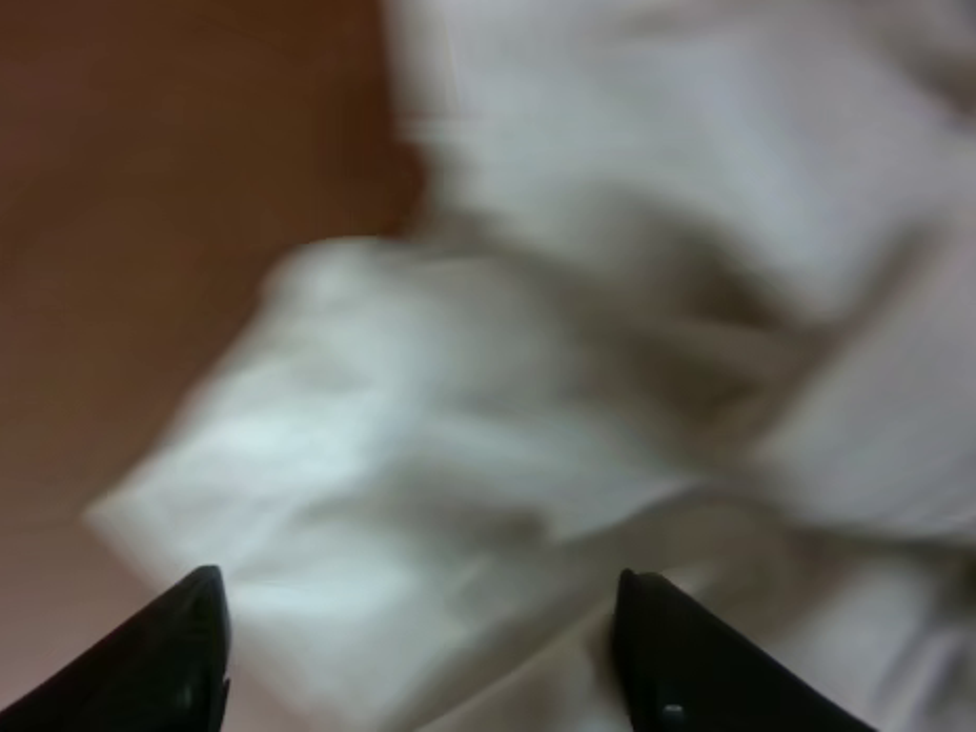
### How far must the end effector travel sideways and vertically to aim directly at the pale cloth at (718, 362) (inches)?
Right by 1.8 inches; up by 0.9 inches

### How far must you still advance to be level with the pale cloth (inches)?
Approx. 1.1 inches

